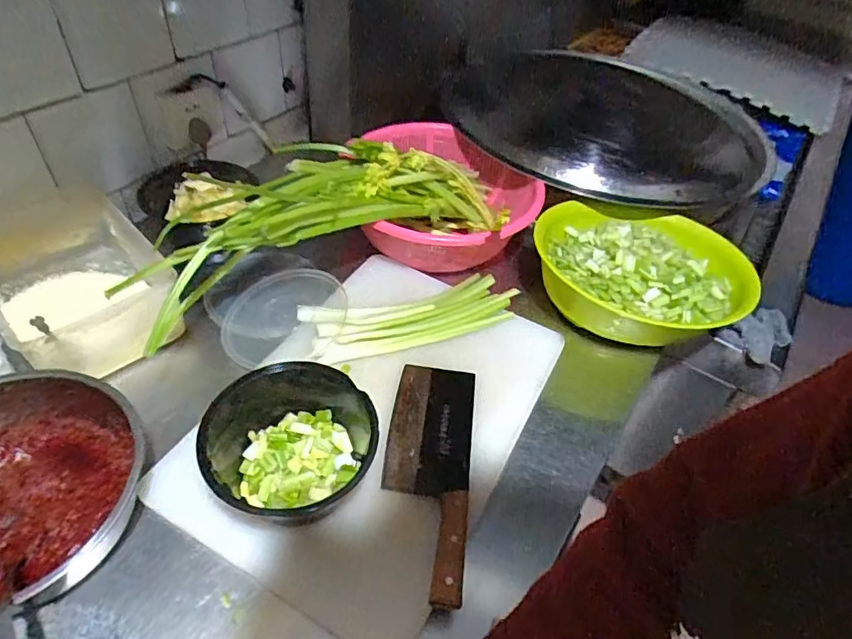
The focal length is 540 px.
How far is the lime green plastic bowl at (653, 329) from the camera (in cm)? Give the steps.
Opposite edges: (537, 254), (761, 287)
Physical size ≈ 34.7 cm
Apparent size = √((761 - 537)² + (287 - 254)²) = 226 px
Distance = focal length × physical size / apparent size = 540 × 34.7 / 226 = 82.9 cm
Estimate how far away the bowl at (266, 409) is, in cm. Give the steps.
Opposite edges: (196, 439), (379, 439)
Physical size ≈ 19.0 cm
Apparent size = 379 - 196 = 183 px
Distance = focal length × physical size / apparent size = 540 × 19.0 / 183 = 56.1 cm
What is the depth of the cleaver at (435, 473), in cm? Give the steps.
Opposite edges: (444, 369), (433, 609)
Physical size ≈ 27.0 cm
Apparent size = √((444 - 433)² + (609 - 369)²) = 240 px
Distance = focal length × physical size / apparent size = 540 × 27.0 / 240 = 60.8 cm
